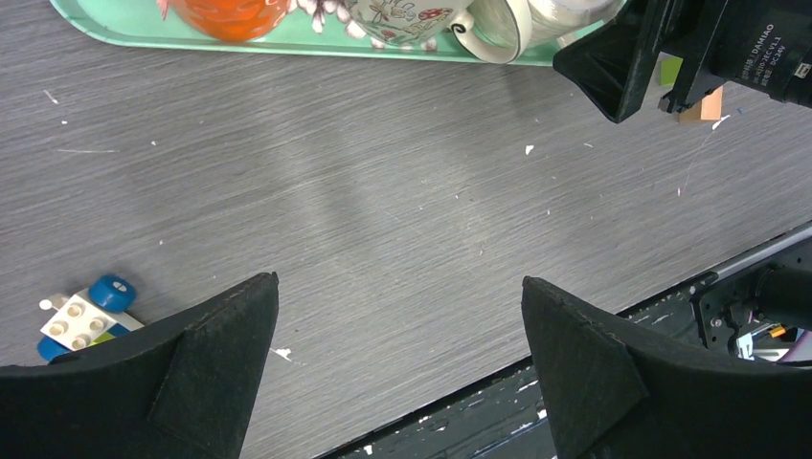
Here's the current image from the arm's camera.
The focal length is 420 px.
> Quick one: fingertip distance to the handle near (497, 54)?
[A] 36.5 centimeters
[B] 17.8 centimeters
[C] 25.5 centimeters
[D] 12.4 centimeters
C
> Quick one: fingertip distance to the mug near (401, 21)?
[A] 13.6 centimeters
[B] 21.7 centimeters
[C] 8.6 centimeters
B
